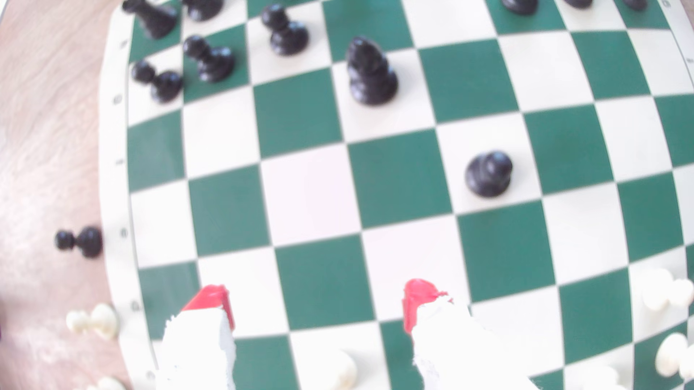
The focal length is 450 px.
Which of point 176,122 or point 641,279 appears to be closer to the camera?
point 641,279

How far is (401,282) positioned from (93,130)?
184 millimetres

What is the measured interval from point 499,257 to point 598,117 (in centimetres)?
7.7

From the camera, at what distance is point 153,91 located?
19.0 centimetres

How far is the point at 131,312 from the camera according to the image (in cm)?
18.9

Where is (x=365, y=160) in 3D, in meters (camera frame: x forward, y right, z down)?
(0.180, 0.001, -0.017)

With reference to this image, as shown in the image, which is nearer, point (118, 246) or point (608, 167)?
point (608, 167)

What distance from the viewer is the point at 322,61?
7.38 inches

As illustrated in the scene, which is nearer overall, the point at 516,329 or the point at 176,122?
the point at 516,329

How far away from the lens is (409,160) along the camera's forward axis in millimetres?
178

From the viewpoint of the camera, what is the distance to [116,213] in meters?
0.195

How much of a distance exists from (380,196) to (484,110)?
0.056 metres

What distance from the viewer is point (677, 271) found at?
0.507 feet

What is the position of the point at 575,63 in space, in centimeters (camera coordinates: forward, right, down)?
(17.2, 9.6, -6.4)

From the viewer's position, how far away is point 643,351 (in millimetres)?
153

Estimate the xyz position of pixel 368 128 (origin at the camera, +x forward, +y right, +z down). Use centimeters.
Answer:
(18.1, 0.1, -3.1)

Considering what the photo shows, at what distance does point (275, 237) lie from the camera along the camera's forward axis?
0.182 m

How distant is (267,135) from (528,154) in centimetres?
11.0

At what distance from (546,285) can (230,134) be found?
0.491 feet

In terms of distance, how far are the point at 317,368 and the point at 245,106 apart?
0.382ft

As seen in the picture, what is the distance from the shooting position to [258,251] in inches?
7.17
